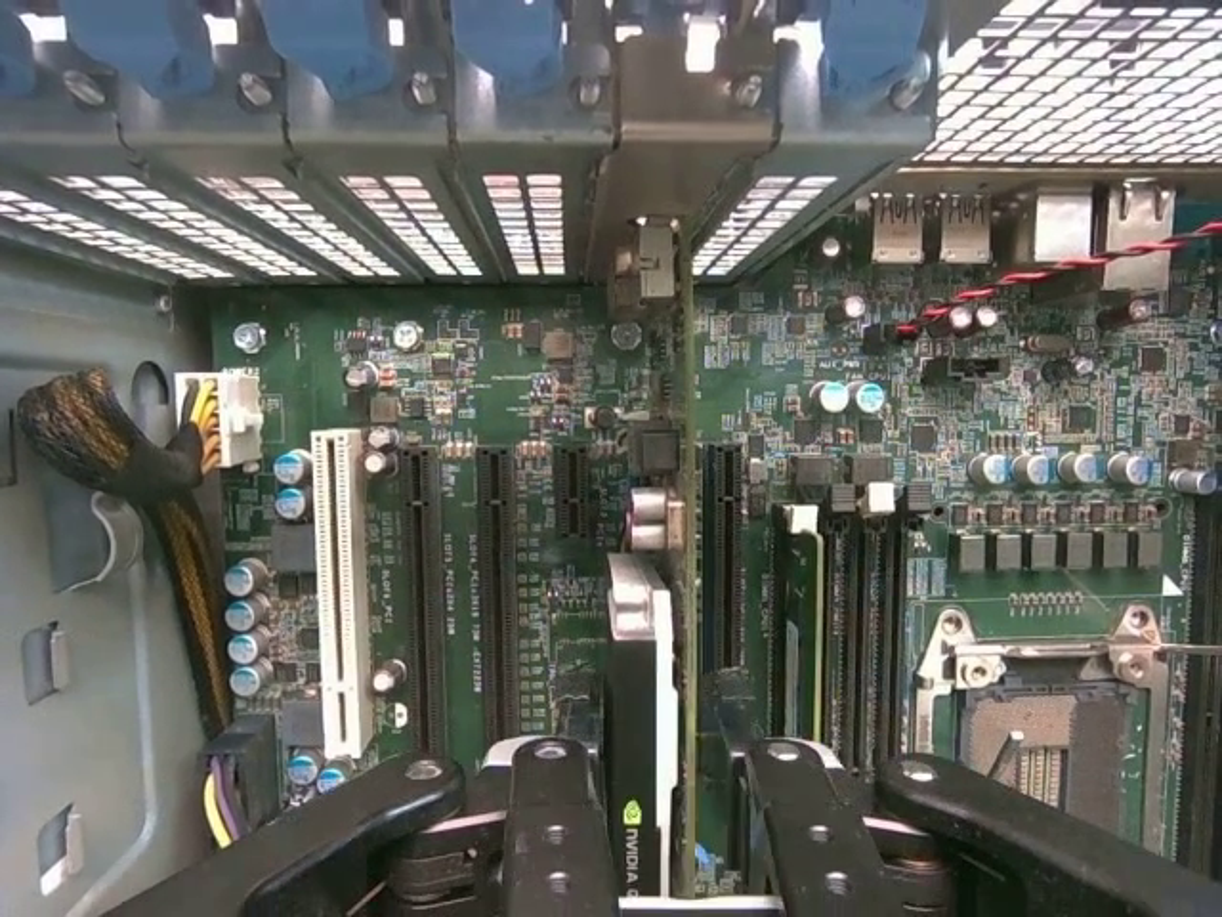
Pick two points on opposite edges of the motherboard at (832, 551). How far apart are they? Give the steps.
Actual size ≈ 27.4 cm
Edges: (232, 601), (1197, 521)
Apparent size = sqrt((1197 - 232)^2 + (601 - 521)^2) = 968 px
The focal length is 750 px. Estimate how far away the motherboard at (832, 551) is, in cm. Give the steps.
Depth = focal length * actual size / apparent size = 750 * 27.4 / 968 = 21.2 cm
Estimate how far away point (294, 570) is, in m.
0.201
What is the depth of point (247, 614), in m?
0.199
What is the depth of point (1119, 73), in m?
0.123
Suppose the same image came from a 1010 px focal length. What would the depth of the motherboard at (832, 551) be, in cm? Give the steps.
Depth = focal length * actual size / apparent size = 1010 * 27.4 / 968 = 28.6 cm
